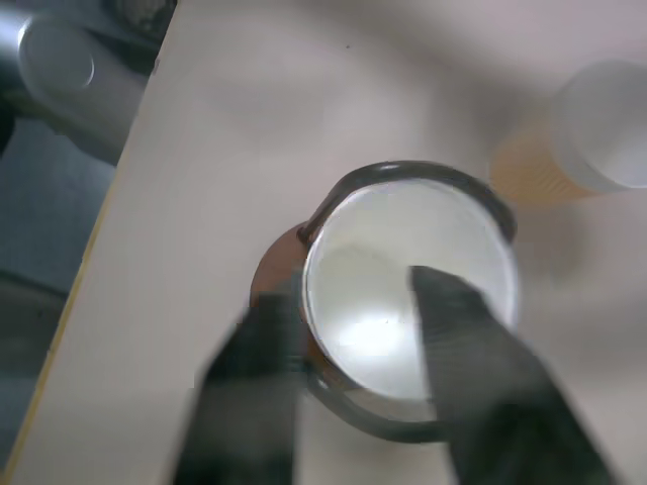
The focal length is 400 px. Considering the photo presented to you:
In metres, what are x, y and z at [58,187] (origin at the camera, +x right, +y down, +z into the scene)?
(-0.587, -0.126, 0.895)

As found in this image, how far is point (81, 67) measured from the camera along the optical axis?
37.3cm

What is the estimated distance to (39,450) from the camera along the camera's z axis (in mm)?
214

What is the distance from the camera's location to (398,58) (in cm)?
28.7

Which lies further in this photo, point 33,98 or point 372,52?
point 33,98

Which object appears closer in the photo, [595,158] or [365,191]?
[365,191]

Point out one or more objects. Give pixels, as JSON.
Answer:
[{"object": "top cup", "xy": [365, 302]}]

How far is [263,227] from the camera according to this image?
0.823 ft

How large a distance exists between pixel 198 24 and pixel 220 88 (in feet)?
0.155

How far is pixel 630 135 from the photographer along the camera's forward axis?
0.713 ft

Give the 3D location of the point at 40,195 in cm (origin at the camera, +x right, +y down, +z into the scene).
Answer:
(-61.8, -10.7, 88.4)

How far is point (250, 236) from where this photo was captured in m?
0.249

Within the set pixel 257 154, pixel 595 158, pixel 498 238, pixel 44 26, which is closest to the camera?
pixel 498 238

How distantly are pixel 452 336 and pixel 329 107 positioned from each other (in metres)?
0.227

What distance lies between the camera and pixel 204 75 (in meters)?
0.258

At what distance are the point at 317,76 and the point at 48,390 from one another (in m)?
0.253

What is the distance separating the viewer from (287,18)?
276mm
